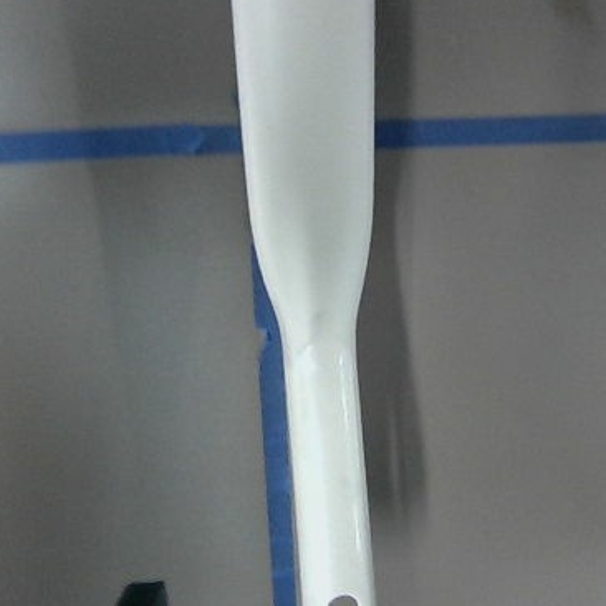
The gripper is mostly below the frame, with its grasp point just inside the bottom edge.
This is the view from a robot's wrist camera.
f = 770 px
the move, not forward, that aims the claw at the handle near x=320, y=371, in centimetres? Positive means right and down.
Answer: -1.9, -3.2
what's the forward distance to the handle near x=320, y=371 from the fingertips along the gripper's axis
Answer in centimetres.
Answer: 9.1
